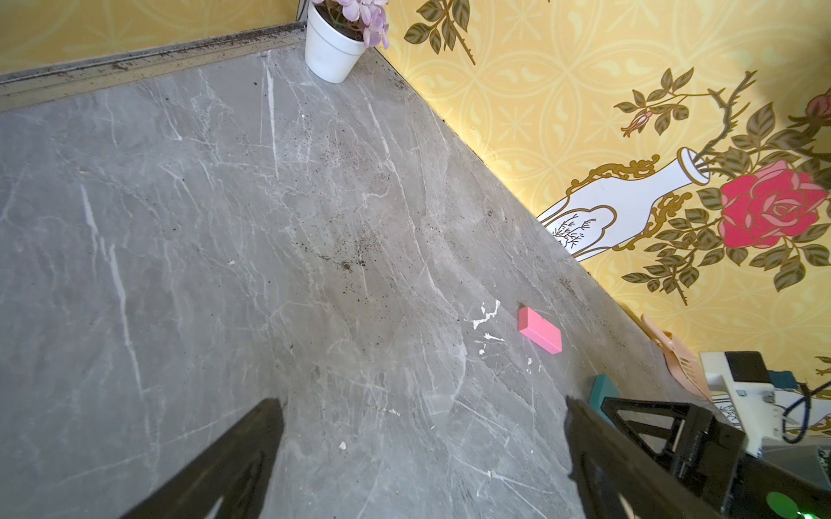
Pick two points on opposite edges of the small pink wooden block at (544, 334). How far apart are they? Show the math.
True size: about 6.6 cm
Endpoints: (518, 315), (562, 347)
Size in the image = sqrt((562 - 518)^2 + (347 - 315)^2) = 54 px
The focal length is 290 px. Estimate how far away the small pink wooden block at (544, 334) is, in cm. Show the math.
Depth = focal length * true size / size in the image = 290 * 6.6 / 54 = 35.4 cm
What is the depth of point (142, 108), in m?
0.214
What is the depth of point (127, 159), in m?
0.194
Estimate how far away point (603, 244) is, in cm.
52.7
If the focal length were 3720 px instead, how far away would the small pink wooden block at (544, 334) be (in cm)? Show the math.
Depth = focal length * true size / size in the image = 3720 * 6.6 / 54 = 454.7 cm
